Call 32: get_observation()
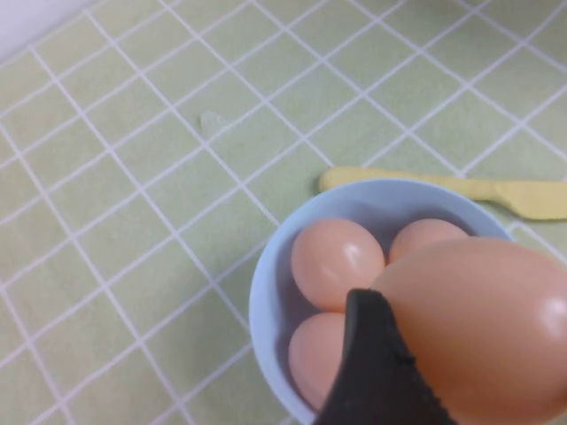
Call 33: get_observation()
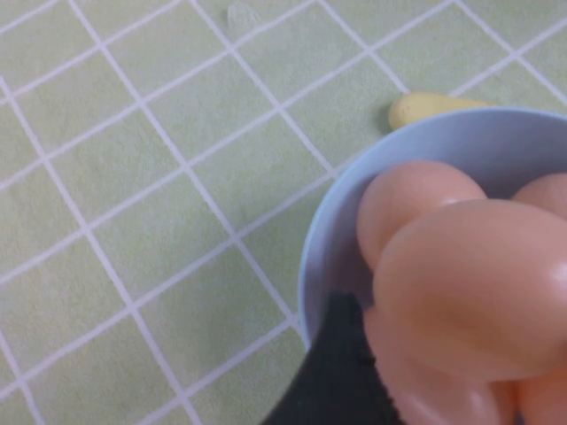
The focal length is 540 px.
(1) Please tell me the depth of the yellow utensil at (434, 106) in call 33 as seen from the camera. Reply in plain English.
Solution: The distance between the lens and the yellow utensil at (434, 106) in call 33 is 236 mm.
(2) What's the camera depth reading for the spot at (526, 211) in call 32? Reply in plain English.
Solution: Along the camera's viewing axis, the spot at (526, 211) in call 32 is 293 mm out.
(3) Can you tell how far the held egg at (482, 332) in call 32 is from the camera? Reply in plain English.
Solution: The camera sees the held egg at (482, 332) in call 32 at a depth of 106 mm.
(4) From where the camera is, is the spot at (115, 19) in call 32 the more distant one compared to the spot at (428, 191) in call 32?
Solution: yes
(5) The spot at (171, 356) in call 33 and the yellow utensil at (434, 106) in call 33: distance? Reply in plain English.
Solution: distance from the spot at (171, 356) in call 33 to the yellow utensil at (434, 106) in call 33 is roughly 153 mm
